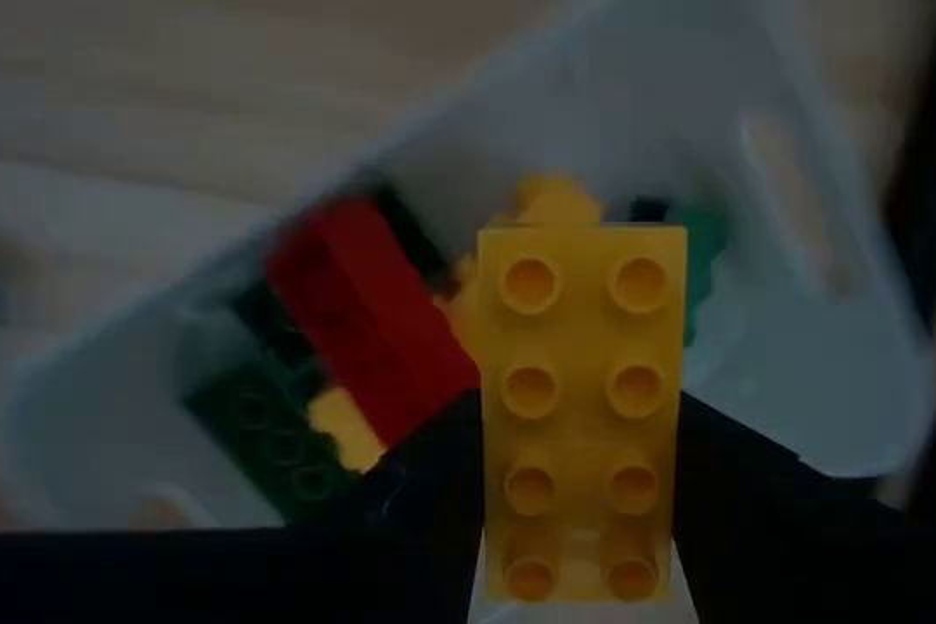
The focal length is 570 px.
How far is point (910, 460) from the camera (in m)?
0.24
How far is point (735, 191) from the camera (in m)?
0.20
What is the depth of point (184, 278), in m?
0.20
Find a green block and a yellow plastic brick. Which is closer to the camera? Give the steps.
Green block: pixel (257, 425), depth ≈ 18.4 cm
Yellow plastic brick: pixel (579, 285), depth ≈ 8.4 cm
Comparison: 8.4 < 18.4
Closer to the camera: yellow plastic brick
